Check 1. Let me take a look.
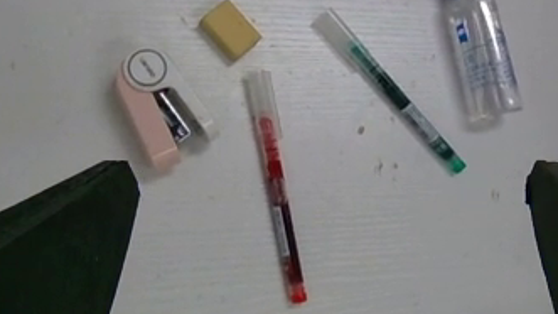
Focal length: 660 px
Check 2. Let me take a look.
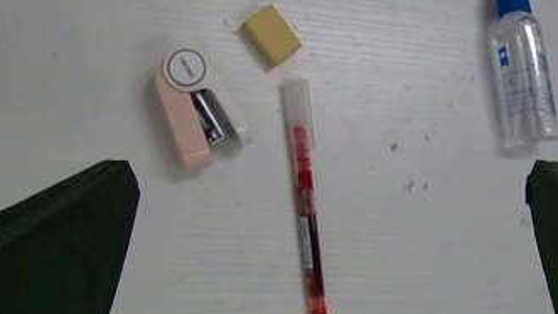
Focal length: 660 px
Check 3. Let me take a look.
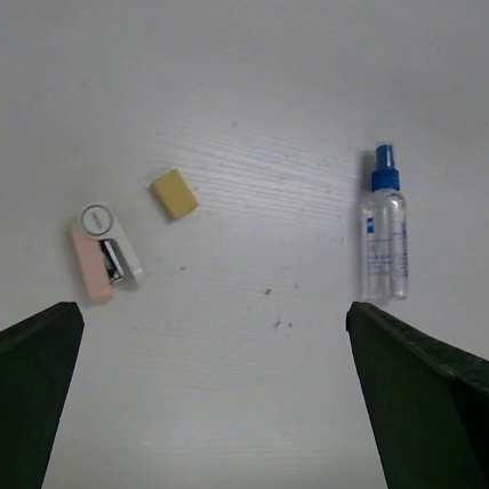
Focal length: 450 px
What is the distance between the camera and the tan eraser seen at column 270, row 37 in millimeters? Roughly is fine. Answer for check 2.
about 395 mm
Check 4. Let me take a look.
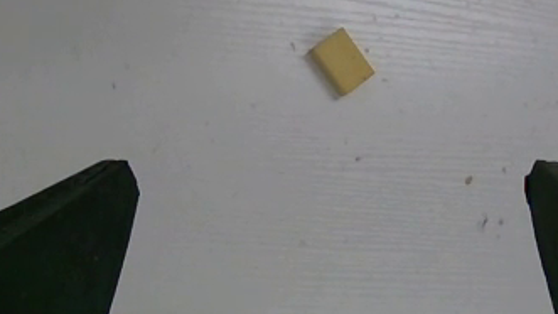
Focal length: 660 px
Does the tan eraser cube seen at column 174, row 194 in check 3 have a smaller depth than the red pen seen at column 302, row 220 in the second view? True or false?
true
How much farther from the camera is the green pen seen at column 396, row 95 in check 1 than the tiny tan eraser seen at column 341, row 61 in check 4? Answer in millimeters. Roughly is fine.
72 mm
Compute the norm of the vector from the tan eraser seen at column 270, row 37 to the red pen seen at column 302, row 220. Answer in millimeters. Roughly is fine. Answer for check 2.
about 110 mm
